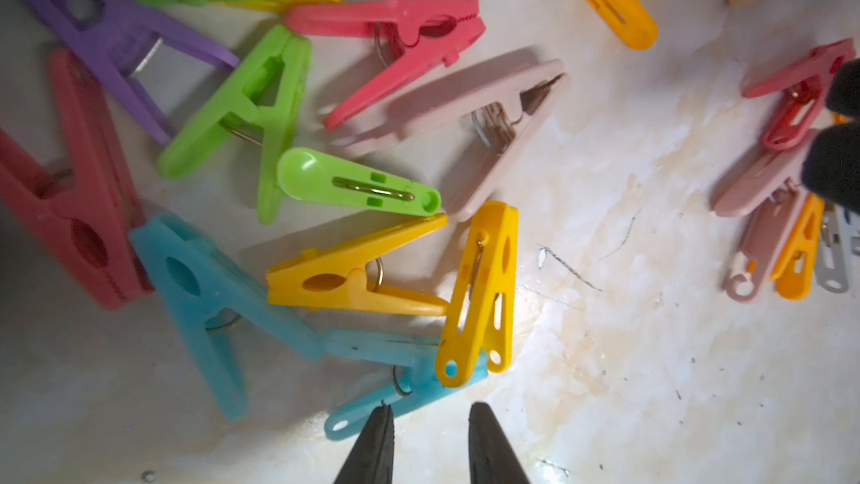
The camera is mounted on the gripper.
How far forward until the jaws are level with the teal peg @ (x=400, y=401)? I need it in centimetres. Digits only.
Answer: 1.6
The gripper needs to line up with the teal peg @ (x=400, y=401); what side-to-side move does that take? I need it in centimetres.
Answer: 0.8 to the left
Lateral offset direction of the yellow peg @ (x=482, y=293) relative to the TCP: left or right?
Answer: right
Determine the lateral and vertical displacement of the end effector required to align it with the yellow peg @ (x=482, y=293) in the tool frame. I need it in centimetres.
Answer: 1.8 to the right, then 2.8 up
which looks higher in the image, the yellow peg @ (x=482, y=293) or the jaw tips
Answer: the yellow peg @ (x=482, y=293)
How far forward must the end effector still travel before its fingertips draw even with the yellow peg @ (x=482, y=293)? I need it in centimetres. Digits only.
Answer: 2.3
